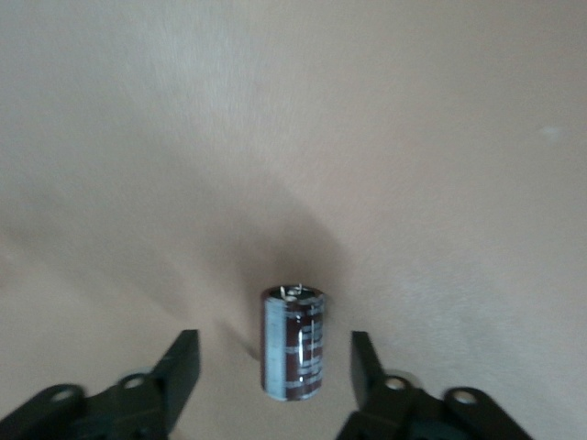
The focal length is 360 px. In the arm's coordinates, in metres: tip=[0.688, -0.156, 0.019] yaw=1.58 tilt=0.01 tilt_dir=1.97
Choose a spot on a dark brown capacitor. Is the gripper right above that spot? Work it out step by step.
Dark brown capacitor: at (292, 313)
Spot straight below the gripper: (274, 358)
Offset right in the image: about 0.008 m
Offset up in the image: about 0.023 m
Image right, in the arm's axes = (cos(yaw), sin(yaw)) = (cos(1.58), sin(1.58)) = (-0.009, 1.000)
Image up, in the arm's axes = (-sin(yaw), cos(yaw)) = (-1.000, -0.009)
Move = offset right * image right + offset up * image up = 0.008 * (-0.009, 1.000) + 0.023 * (-1.000, -0.009) = (-0.023, 0.008) m
Goal = tip + move = (0.688, -0.156) + (-0.023, 0.008) = (0.665, -0.148) m
Distance to move = sqrt((-0.023)^2 + 0.008^2) = 0.024 m
Lined up (within 0.02 m)? 0.024 >= 0.02, so no
